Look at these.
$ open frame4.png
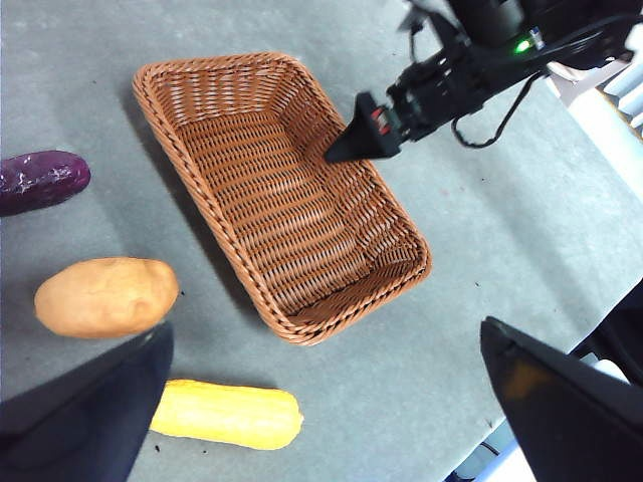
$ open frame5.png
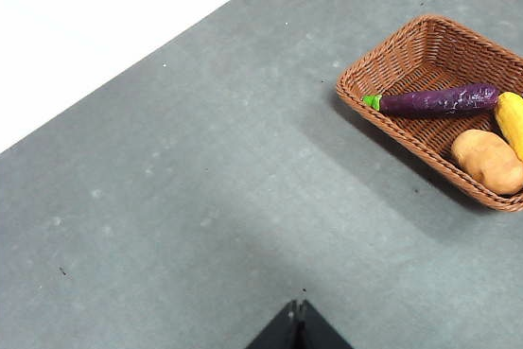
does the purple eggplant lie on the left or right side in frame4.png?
Left
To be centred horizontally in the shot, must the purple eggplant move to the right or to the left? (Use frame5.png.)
Left
